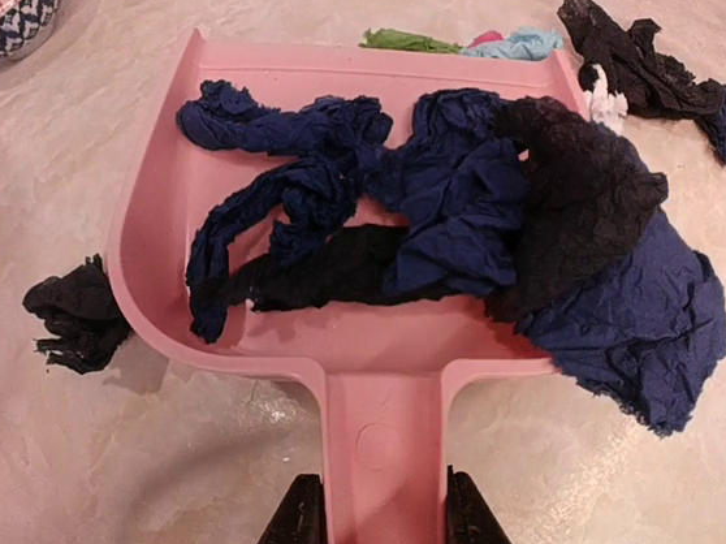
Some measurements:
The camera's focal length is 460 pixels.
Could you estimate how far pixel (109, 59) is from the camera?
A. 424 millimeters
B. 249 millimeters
B.

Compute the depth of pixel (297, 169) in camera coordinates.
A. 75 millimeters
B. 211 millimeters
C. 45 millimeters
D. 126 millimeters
D.

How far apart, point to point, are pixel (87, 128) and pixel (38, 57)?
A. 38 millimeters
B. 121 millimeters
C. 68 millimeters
B.

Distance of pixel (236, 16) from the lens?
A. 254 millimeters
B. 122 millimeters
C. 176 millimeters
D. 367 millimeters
A.

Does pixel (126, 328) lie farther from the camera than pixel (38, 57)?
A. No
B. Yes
A.

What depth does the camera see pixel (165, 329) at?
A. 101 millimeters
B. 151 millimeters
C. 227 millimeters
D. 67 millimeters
A.

